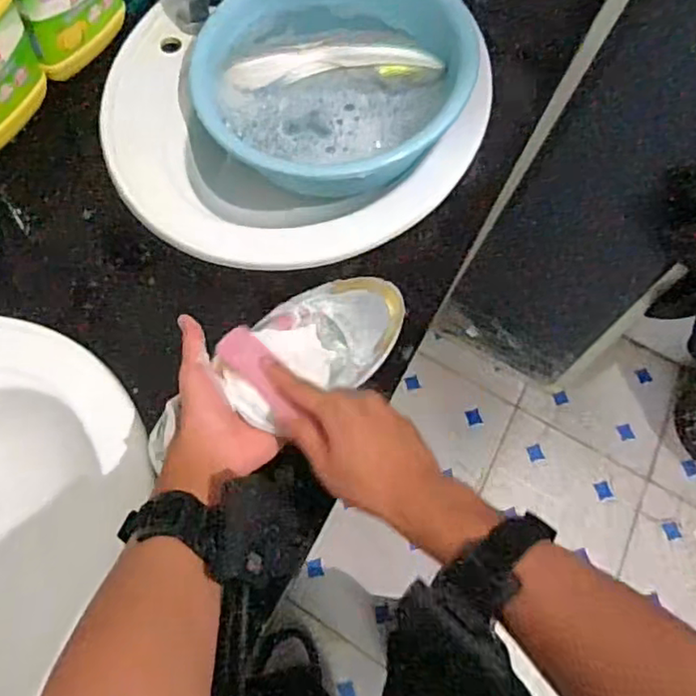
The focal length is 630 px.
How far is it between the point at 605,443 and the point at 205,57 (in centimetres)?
118.1

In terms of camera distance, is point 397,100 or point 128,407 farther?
point 397,100

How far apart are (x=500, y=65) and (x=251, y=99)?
1.415ft

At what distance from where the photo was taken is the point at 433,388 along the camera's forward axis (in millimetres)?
1460

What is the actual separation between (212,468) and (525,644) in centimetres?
22.9

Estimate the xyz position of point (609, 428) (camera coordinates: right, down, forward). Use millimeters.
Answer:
(552, 157, 1477)

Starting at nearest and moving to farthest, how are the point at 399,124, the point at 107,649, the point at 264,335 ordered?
the point at 107,649
the point at 264,335
the point at 399,124

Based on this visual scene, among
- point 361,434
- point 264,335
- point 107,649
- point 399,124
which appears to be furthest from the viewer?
point 399,124

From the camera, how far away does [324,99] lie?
28.51 inches

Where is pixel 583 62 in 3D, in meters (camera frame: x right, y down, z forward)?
(0.330, -0.411, 0.885)

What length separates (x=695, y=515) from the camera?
4.697 feet

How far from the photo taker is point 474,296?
1392mm

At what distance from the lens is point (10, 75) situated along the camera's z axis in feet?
1.978

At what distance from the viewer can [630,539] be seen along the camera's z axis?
1426 millimetres

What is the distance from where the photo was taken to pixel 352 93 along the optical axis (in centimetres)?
73.3

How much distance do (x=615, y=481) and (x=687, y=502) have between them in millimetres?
139

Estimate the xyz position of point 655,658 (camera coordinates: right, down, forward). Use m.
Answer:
(0.157, 0.157, 0.379)

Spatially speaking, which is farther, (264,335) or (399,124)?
(399,124)

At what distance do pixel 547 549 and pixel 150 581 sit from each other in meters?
0.245

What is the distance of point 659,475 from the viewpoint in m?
1.460

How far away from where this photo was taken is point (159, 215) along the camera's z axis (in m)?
0.662

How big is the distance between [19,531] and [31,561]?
35 mm
